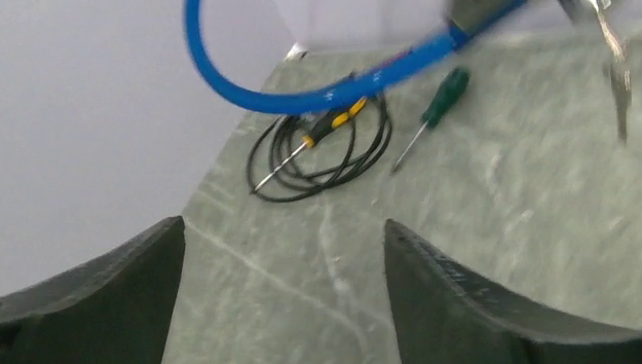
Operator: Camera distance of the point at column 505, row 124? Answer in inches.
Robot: 19.2 inches or so.
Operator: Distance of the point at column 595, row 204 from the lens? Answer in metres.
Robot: The depth is 0.394 metres.
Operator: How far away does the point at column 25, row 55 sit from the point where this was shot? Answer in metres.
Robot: The depth is 0.439 metres.
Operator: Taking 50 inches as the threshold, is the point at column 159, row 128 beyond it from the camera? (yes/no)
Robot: no
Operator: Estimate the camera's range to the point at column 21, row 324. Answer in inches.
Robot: Roughly 2.5 inches.
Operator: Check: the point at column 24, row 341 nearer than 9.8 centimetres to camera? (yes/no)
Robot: yes
